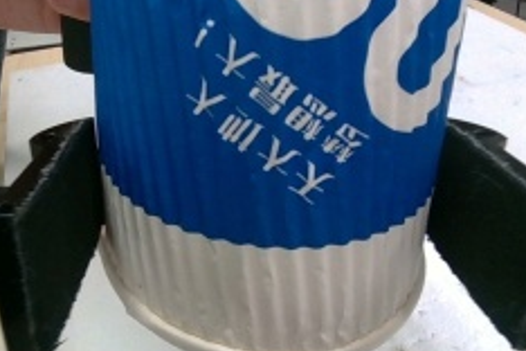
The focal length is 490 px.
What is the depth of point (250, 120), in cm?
7.6
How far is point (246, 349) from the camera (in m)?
0.091
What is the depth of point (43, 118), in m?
0.396
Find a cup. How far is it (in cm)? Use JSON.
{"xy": [279, 12], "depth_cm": 6.9}
